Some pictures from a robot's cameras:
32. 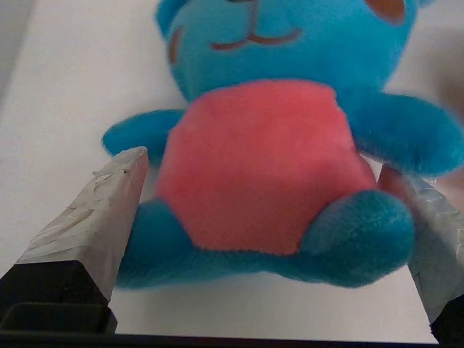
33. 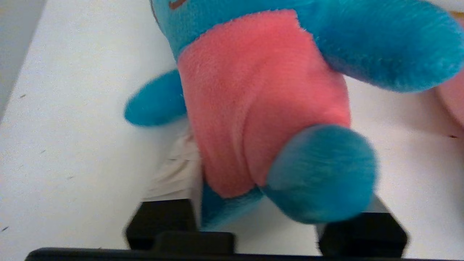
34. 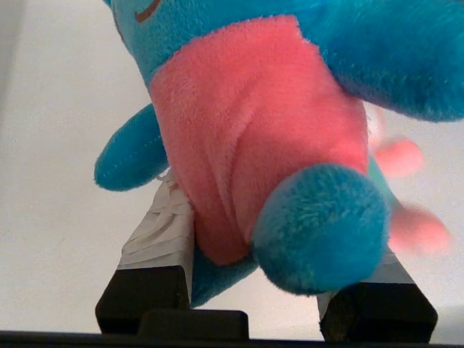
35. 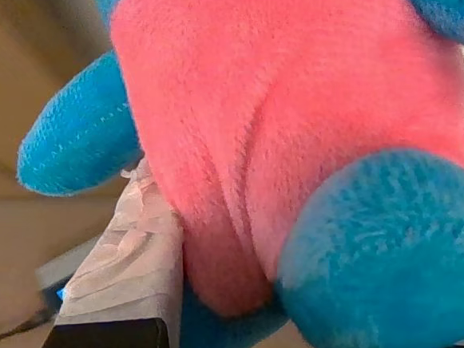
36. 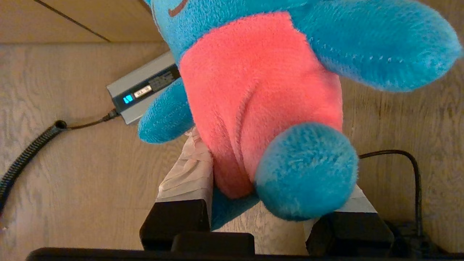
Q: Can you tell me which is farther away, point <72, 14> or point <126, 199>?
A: point <126, 199>
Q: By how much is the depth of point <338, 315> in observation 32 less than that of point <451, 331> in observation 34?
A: 0.150 m
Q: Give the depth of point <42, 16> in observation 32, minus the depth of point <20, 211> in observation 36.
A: -0.404 m
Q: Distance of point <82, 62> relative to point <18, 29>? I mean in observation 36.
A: roughly 0.124 m
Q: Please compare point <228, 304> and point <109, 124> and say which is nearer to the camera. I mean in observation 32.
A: point <228, 304>
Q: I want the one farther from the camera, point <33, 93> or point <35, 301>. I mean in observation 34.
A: point <33, 93>
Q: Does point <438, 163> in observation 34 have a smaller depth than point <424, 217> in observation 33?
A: no
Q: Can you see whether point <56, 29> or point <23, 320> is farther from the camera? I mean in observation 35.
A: point <23, 320>
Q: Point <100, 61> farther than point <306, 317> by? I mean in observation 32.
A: roughly 0.052 m
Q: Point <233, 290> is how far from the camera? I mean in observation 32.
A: roughly 0.157 m
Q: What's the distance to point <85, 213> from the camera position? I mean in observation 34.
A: roughly 0.284 m
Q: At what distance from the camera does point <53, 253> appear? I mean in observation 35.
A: roughly 0.734 m
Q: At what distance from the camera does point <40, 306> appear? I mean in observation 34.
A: roughly 0.246 m
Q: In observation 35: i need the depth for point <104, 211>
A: roughly 0.753 m
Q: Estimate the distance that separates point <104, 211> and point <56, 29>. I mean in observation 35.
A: roughly 0.394 m
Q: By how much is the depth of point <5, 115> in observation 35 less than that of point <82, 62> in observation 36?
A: 0.096 m
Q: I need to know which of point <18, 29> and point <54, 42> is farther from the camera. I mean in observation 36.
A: point <54, 42>
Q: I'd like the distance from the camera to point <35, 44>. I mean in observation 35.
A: roughly 0.379 m
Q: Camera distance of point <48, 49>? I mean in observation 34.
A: roughly 0.357 m
